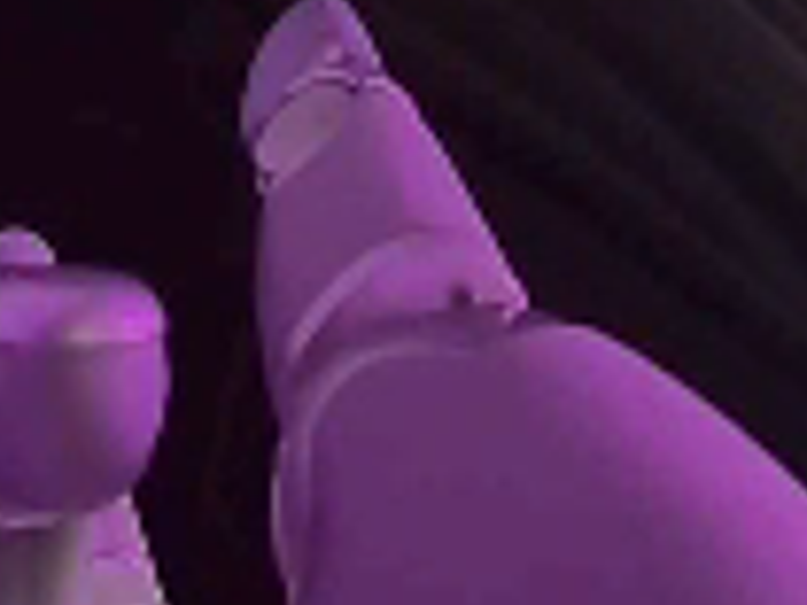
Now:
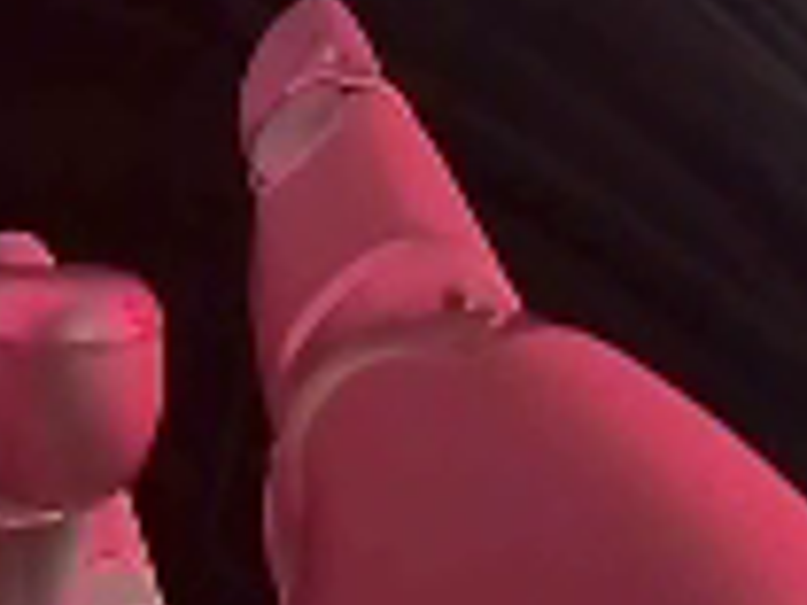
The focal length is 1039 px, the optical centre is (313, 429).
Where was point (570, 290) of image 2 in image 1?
[570, 263]
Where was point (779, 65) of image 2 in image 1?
[783, 40]
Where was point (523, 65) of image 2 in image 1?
[526, 30]
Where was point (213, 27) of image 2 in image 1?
out of view
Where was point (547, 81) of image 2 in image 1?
[549, 47]
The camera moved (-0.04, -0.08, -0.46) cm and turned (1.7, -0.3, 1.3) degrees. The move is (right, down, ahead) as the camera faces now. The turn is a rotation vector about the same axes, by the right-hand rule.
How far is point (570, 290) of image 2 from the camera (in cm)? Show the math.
Match in image 1: (570, 263)
Lens distortion: too large to triangulate
Estimated depth: about 106.2 cm
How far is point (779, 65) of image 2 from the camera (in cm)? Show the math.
Match in image 1: (783, 40)
Lens distortion: too large to triangulate
Estimated depth: about 160.3 cm
